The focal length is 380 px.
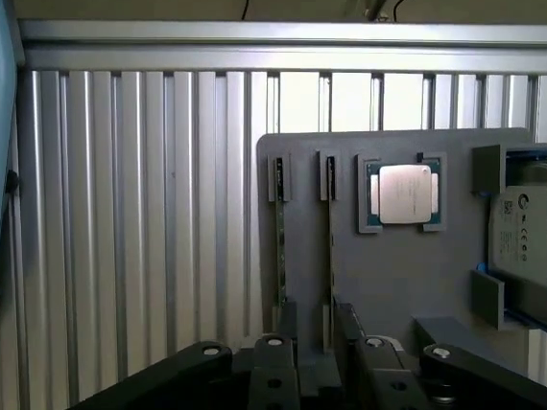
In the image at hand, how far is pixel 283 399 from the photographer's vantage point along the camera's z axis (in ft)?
0.257

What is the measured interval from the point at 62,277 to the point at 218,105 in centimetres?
18.3

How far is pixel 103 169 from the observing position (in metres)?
0.296

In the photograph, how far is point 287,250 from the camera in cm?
28.7

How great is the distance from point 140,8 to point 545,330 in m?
1.243

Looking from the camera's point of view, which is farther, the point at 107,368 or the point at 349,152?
the point at 107,368

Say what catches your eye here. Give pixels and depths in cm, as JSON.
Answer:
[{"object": "silver processor", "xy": [404, 194], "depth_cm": 26.8}, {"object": "ribbed metal table", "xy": [151, 211], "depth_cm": 29.7}, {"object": "grey holder", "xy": [400, 287], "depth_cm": 28.6}, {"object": "hard drive", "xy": [545, 231], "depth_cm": 21.6}]

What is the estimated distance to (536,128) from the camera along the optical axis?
0.284 metres

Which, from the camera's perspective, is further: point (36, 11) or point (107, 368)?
point (36, 11)

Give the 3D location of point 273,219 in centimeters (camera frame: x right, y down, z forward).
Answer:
(0.1, 1.1, 28.9)

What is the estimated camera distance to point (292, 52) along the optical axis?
28.7 centimetres

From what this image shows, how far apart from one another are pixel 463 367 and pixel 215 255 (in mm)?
225

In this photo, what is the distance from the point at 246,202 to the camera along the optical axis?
29.4cm

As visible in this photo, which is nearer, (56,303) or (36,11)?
(56,303)

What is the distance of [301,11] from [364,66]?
0.925 metres

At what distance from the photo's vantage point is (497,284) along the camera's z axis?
0.247 meters

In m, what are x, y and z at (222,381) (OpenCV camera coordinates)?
(-0.013, 0.046, 0.097)

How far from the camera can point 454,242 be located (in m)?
0.283
